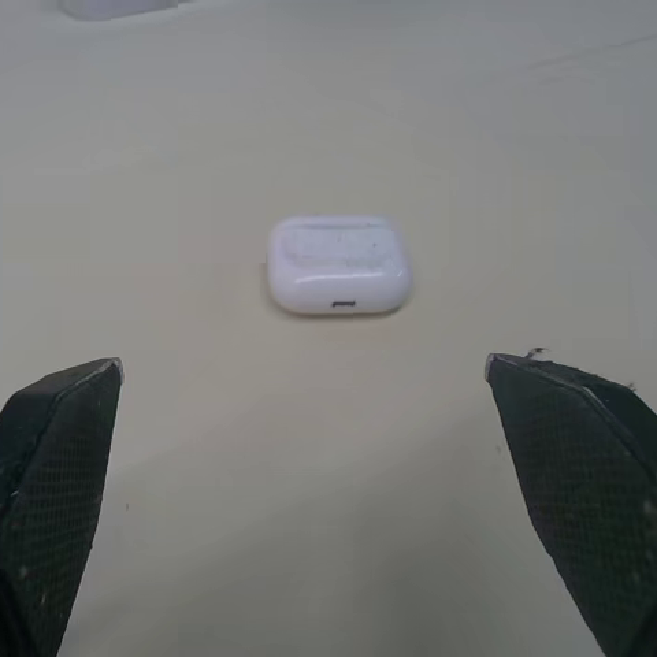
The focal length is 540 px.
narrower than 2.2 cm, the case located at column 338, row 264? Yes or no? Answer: no
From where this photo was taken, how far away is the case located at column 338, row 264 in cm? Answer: about 19.6 cm
